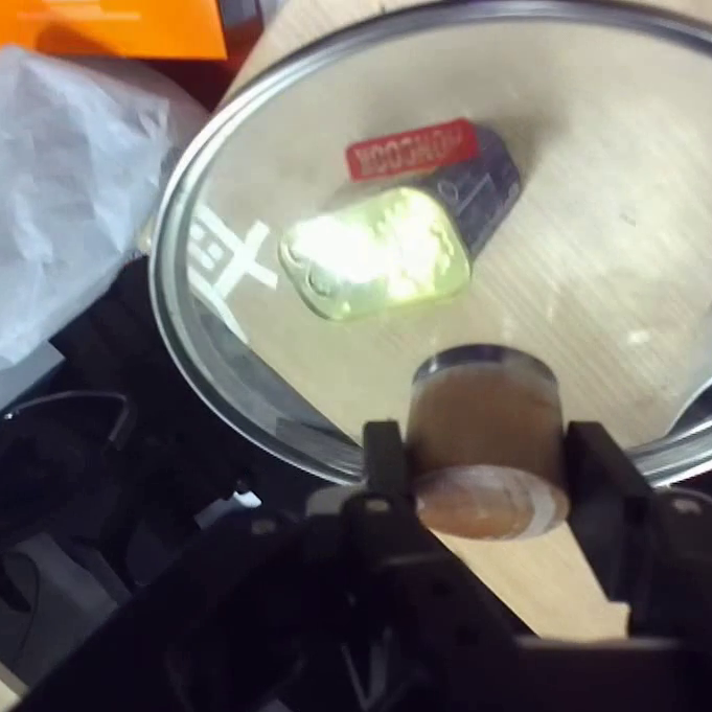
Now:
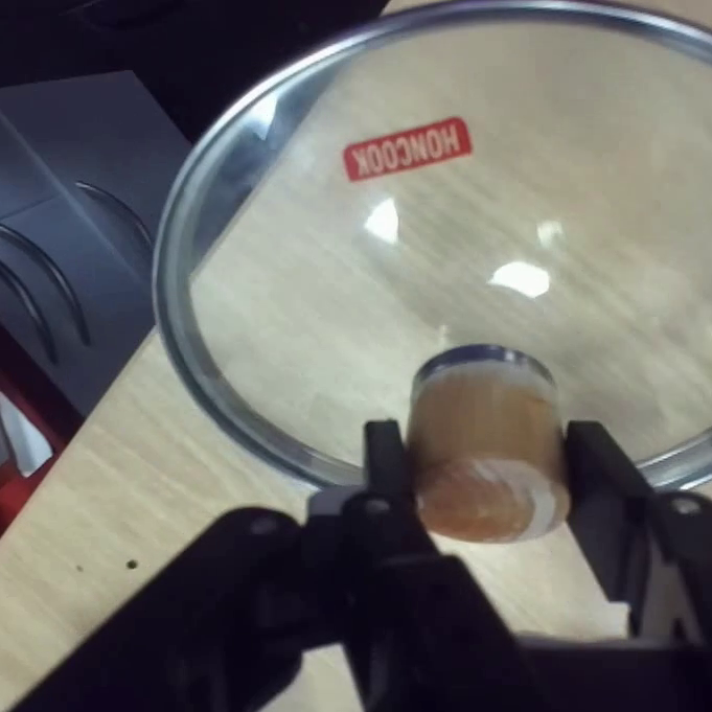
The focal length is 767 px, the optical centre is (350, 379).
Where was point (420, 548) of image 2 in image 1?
on the gripper
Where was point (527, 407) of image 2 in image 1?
moved
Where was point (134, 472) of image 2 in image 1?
out of view
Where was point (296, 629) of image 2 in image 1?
on the gripper
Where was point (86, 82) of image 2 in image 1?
out of view
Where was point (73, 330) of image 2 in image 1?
out of view
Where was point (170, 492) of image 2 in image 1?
out of view
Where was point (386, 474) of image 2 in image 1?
on the gripper
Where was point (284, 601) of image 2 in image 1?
on the gripper
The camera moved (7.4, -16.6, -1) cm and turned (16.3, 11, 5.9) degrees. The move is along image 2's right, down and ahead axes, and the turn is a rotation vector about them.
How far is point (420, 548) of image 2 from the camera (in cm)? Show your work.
Same point in image 1: it moves with the camera, so can't triangulate
Depth by eye ≈ 11.2 cm
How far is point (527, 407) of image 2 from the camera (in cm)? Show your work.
Same point in image 1: it moved, so can't triangulate
Depth by eye ≈ 15.9 cm
